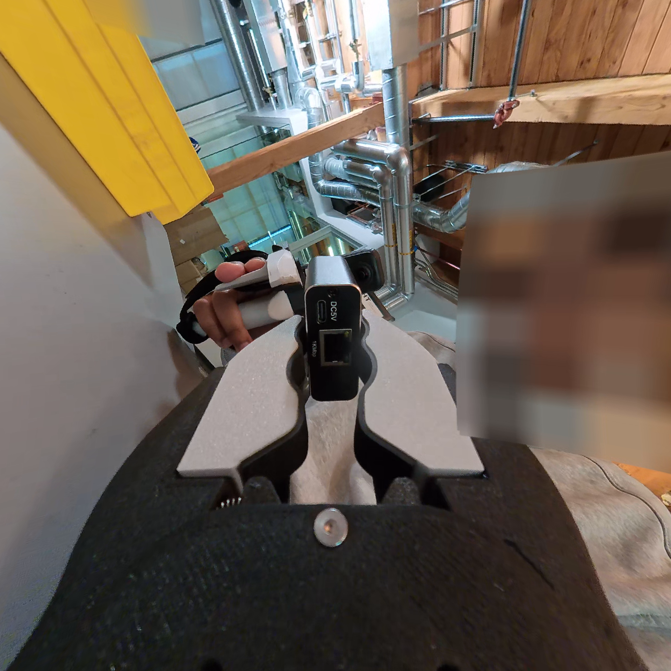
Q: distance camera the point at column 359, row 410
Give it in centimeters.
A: 7.8cm
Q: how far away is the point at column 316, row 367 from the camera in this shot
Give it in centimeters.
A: 11.7cm
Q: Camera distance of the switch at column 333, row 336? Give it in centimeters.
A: 11.1cm
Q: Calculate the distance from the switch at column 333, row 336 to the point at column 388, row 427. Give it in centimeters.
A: 4.7cm
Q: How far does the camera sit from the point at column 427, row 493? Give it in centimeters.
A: 6.4cm
